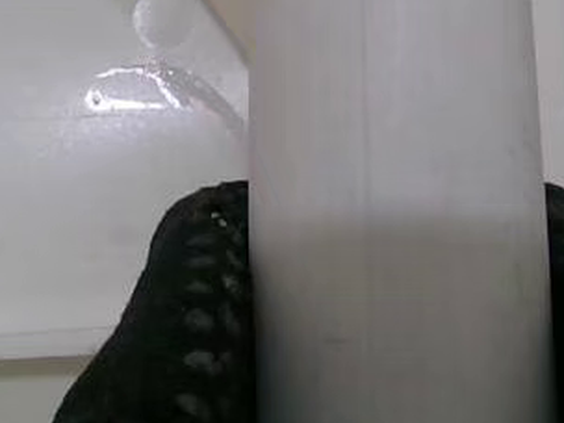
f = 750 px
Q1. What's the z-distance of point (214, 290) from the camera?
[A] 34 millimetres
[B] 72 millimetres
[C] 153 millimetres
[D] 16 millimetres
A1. [B]

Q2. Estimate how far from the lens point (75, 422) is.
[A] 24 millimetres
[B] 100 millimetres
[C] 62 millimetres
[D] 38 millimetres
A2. [C]

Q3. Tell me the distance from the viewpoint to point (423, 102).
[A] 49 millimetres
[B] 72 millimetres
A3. [B]

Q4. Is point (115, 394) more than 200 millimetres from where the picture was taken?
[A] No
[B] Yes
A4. [A]

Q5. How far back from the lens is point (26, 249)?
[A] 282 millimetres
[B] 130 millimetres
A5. [B]

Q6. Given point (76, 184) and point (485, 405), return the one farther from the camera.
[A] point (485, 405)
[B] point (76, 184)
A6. [B]

